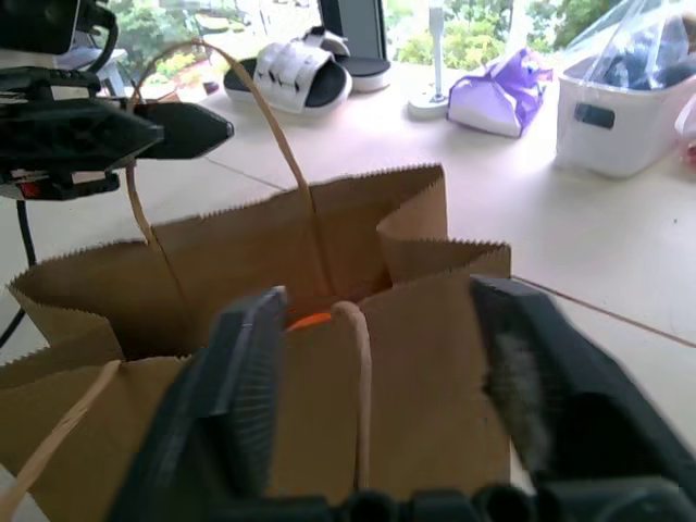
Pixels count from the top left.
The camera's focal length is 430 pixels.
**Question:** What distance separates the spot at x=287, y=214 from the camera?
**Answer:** about 25.4 centimeters

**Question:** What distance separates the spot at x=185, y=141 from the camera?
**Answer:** about 19.7 centimeters

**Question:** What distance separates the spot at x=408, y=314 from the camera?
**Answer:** about 13.8 centimeters

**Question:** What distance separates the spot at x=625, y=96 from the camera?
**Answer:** about 34.6 centimeters

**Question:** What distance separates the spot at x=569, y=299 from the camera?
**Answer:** about 30.5 centimeters

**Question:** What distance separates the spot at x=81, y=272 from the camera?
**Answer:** about 23.2 centimeters

